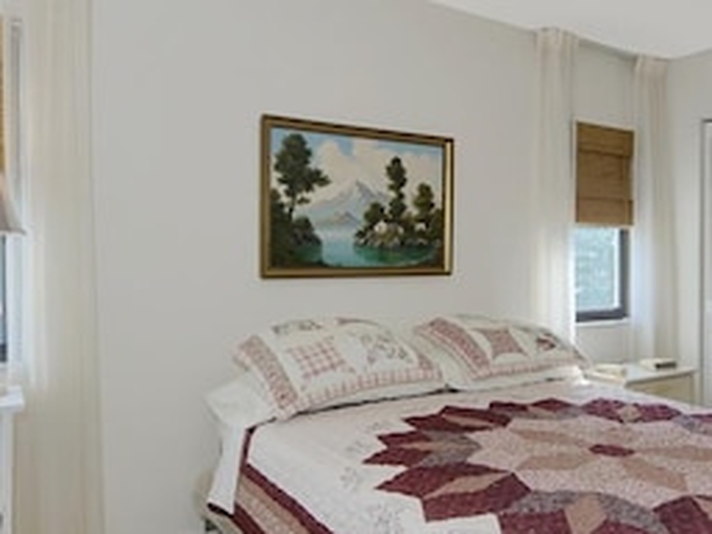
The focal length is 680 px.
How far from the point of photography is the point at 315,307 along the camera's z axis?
3.33 m

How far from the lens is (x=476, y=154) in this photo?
3.75 meters

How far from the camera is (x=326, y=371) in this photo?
2713 millimetres

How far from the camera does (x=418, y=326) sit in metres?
3.46

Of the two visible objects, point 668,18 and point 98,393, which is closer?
point 98,393

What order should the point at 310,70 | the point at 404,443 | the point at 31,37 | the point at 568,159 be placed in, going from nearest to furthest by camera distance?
the point at 404,443 → the point at 31,37 → the point at 310,70 → the point at 568,159

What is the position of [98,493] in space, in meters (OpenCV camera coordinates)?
(-0.95, 0.87, 2.80)

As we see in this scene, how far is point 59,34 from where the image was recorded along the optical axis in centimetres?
273

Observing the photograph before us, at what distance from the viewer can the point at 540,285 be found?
12.7ft

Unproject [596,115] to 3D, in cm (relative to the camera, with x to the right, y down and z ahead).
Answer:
(158, -99, 422)

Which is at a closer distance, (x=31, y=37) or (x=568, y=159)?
(x=31, y=37)

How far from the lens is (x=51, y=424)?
2.71 meters

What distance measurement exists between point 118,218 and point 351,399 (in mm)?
1192

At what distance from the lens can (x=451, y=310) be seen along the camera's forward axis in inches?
145

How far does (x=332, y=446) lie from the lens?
226 cm

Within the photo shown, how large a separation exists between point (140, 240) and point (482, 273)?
1801 millimetres

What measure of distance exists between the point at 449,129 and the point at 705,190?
1.86 metres

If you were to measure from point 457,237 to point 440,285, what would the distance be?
0.91ft

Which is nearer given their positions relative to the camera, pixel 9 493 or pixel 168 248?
pixel 9 493

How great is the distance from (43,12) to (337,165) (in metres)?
1.33

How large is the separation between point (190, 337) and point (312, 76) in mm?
1326

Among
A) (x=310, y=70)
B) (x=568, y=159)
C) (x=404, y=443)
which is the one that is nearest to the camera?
(x=404, y=443)

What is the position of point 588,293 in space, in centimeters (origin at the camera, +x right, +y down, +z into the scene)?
(156, 17, 432)
